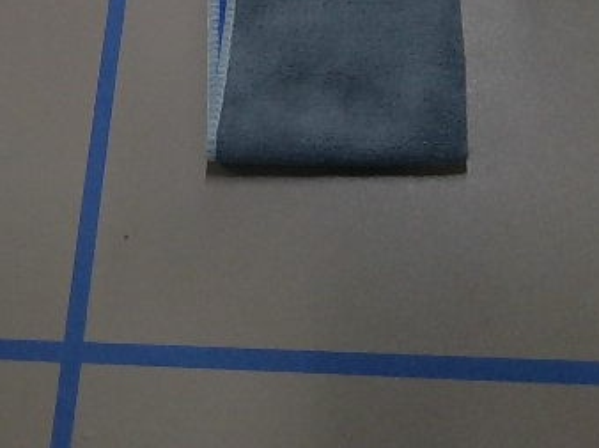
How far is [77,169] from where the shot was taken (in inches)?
16.23

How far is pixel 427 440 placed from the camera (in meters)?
0.366

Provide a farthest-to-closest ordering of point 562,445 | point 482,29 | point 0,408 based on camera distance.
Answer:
1. point 482,29
2. point 0,408
3. point 562,445

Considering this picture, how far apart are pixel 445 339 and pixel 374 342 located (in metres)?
0.031

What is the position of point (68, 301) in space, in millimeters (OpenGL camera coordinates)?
(-113, -38, -395)

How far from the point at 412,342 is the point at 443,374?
1.9 centimetres

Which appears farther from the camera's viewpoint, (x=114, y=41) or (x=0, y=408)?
(x=114, y=41)

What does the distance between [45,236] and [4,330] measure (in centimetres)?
4.9

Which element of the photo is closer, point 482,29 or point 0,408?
point 0,408

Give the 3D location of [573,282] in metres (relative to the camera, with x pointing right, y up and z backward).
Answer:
(0.120, -0.025, -0.377)

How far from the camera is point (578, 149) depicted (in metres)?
0.393

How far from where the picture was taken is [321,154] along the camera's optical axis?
39.3cm

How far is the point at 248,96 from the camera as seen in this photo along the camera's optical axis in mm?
399

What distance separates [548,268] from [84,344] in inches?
8.54

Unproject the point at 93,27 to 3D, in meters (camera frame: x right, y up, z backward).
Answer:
(-0.112, 0.107, -0.433)

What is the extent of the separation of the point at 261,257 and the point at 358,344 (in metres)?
0.060

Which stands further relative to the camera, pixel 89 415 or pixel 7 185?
pixel 7 185

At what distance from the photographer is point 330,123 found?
15.58 inches

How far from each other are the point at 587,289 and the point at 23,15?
1.051 ft

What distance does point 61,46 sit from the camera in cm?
43.1

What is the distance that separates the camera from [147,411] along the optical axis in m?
0.379

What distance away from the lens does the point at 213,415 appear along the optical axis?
1.233 ft

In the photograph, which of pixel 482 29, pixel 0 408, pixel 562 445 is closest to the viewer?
pixel 562 445
